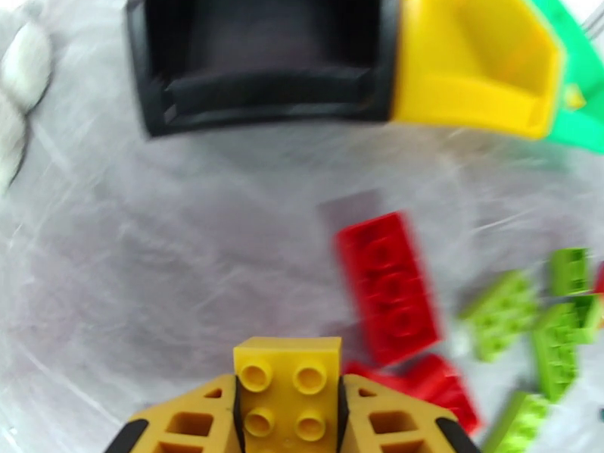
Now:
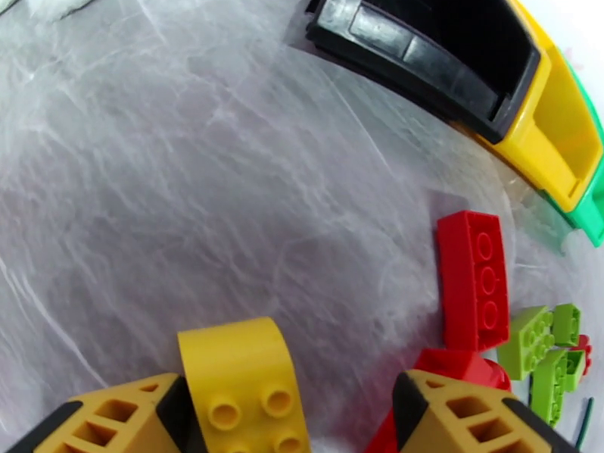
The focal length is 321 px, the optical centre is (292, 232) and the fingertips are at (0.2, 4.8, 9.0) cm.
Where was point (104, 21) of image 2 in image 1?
[36, 177]
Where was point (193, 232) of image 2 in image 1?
[134, 320]
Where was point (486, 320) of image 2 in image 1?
[398, 328]
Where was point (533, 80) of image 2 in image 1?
[400, 31]
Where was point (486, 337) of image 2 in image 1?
[405, 343]
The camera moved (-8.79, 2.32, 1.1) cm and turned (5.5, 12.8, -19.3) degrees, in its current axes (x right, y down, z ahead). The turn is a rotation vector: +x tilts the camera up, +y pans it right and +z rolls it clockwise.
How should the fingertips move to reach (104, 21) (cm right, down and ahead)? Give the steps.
Match in image 1: (36, 177)
Lens distortion: too large to triangulate
Estimated depth ≈ 10.8 cm
Right of the camera ≈ -9.5 cm
Down from the camera ≈ -10.5 cm
From the fingertips = (right, down, depth) − fingertips = (-9.5, -10.5, 10.8) − (0.2, 4.8, 9.0) = (-9.7, -15.3, 1.8) cm
Would the fingertips close on that exact spot? no
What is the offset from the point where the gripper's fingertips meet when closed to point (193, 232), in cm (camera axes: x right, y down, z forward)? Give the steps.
Match in image 1: (134, 320)
Lens distortion: too large to triangulate
Estimated depth ≈ 10.6 cm
Right of the camera = (x − centre x) × depth ÷ focal length = (193 − 292) × 10.6 ÷ 321 = -3.3 cm
Down from the camera = (y − centre y) × depth ÷ focal length = (232 − 232) × 10.6 ÷ 321 = 0.0 cm
From the fingertips = (right, down, depth) − fingertips = (-3.3, 0.0, 10.6) − (0.2, 4.8, 9.0) = (-3.5, -4.8, 1.6) cm
Would the fingertips close on that exact spot? no
